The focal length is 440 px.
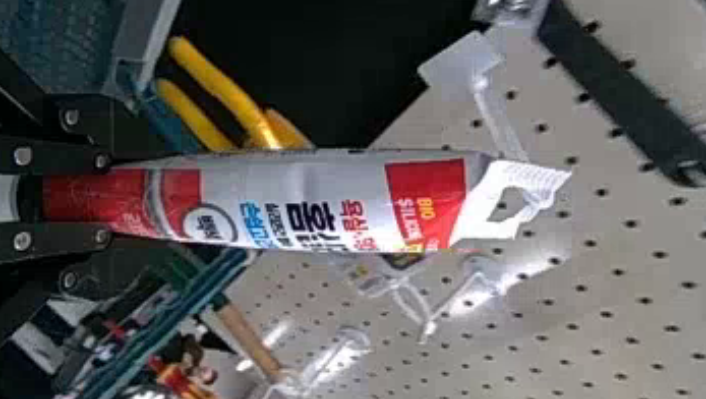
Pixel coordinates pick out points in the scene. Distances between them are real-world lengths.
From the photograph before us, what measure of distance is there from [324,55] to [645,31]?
213 millimetres

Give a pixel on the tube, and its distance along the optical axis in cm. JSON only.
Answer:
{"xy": [298, 200], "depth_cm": 9.7}

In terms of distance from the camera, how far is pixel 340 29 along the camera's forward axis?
1.080 feet

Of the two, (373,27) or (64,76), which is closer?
(64,76)

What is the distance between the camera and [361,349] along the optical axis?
472 millimetres

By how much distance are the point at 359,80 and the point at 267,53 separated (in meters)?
0.085

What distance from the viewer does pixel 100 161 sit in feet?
0.395

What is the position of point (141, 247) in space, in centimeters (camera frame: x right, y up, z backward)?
(-6.5, -1.5, -13.5)

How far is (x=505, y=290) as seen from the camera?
35.7 cm

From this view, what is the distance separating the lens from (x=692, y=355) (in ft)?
1.032

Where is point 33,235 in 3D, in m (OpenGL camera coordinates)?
(-0.072, -0.008, -0.099)

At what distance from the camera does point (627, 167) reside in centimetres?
27.1

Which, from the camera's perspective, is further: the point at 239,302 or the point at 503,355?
the point at 239,302

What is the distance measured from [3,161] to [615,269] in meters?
0.341

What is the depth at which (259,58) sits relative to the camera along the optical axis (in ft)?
1.226

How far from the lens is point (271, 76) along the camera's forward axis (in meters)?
0.377

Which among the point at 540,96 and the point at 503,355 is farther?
the point at 503,355

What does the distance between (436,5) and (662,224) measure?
0.203 metres
